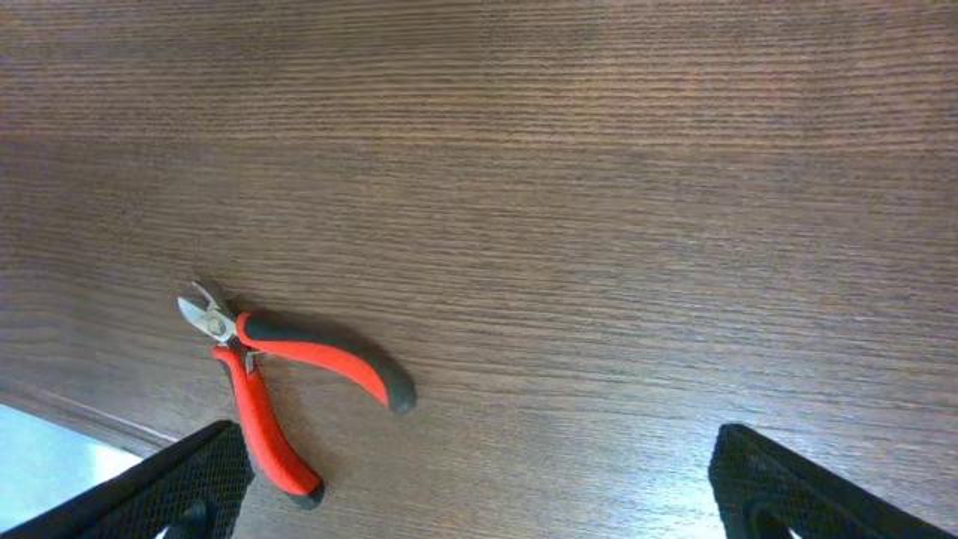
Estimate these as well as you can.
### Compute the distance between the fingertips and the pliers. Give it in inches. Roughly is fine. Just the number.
6

